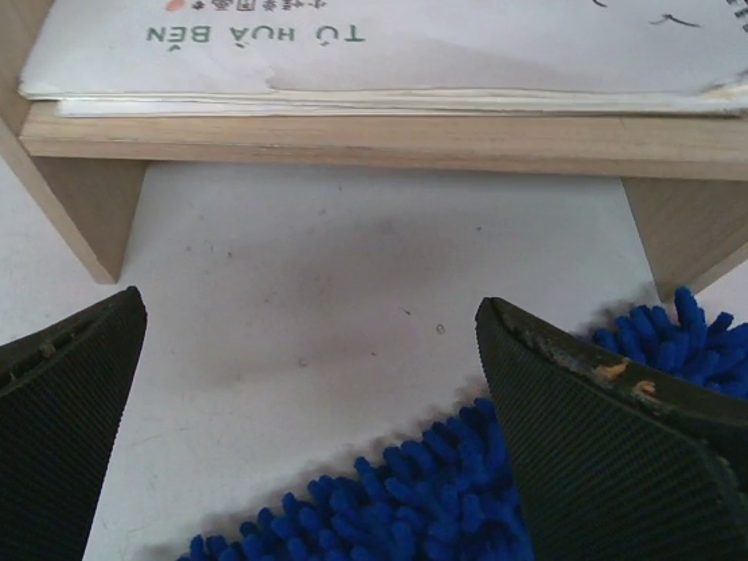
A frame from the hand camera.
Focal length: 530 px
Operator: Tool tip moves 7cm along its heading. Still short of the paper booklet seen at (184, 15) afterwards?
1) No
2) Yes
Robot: 2) Yes
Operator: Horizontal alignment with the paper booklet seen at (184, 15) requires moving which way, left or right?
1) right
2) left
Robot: 2) left
